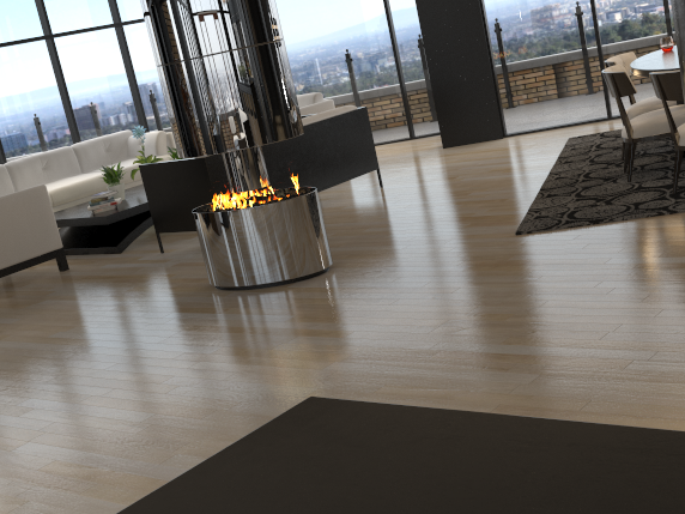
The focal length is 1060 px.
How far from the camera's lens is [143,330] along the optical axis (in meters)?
6.34

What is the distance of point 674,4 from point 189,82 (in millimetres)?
4873

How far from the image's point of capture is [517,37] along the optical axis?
1093 centimetres

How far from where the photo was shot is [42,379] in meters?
5.74

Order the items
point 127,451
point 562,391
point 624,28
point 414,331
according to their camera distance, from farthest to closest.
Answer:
1. point 624,28
2. point 414,331
3. point 127,451
4. point 562,391

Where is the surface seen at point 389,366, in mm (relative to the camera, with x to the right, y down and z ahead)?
(212, 489, 4728)

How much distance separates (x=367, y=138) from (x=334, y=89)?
11.6ft

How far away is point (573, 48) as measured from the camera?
10790mm

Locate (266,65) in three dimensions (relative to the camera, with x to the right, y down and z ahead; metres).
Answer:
(-0.46, -1.16, 6.42)

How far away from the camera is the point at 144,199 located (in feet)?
31.6

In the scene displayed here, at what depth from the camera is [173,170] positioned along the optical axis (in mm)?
8351

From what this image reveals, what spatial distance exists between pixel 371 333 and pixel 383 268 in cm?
133

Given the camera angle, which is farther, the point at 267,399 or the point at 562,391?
the point at 267,399

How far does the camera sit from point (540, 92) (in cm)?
1100

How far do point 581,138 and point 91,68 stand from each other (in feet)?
18.6

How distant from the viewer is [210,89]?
6.46 meters

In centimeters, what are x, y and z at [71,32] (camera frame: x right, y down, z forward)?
(-304, -250, 1188)

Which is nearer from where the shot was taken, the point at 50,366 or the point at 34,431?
the point at 34,431

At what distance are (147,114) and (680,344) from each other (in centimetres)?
950

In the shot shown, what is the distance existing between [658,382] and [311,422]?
116 inches

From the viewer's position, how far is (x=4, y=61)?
11299 mm

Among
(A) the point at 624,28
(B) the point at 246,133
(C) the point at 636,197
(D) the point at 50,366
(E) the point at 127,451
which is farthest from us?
(A) the point at 624,28
